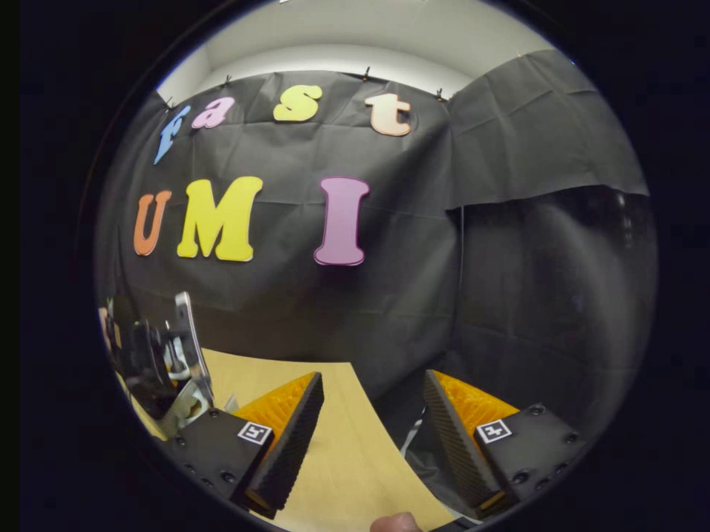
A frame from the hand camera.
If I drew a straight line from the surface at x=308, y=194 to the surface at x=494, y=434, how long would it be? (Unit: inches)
32 inches.
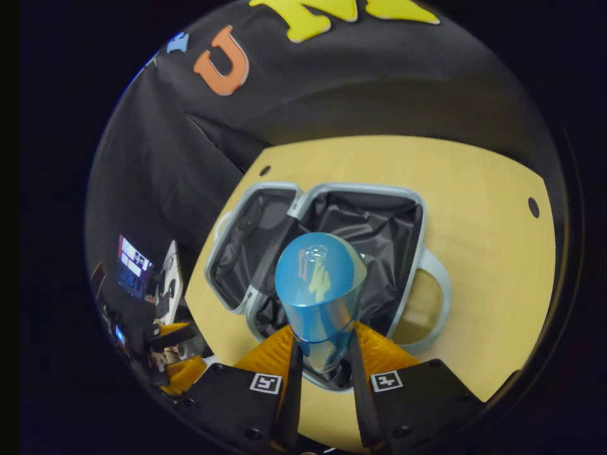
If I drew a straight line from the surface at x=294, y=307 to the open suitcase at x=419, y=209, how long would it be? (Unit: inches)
11 inches.
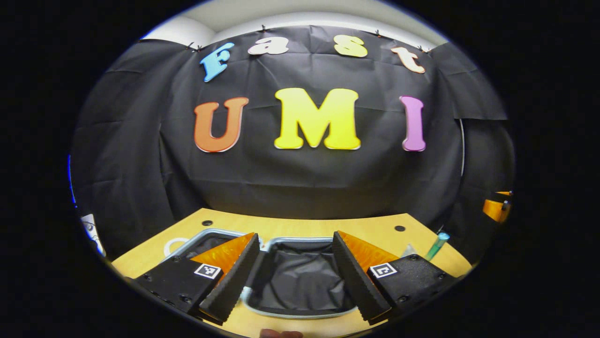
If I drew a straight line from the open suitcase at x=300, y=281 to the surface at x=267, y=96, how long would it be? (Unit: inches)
28 inches.
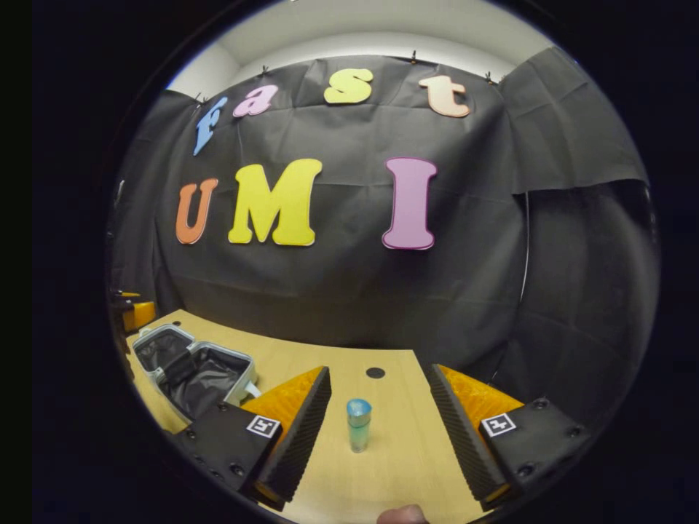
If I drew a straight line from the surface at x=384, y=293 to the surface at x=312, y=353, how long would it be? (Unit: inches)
13 inches.
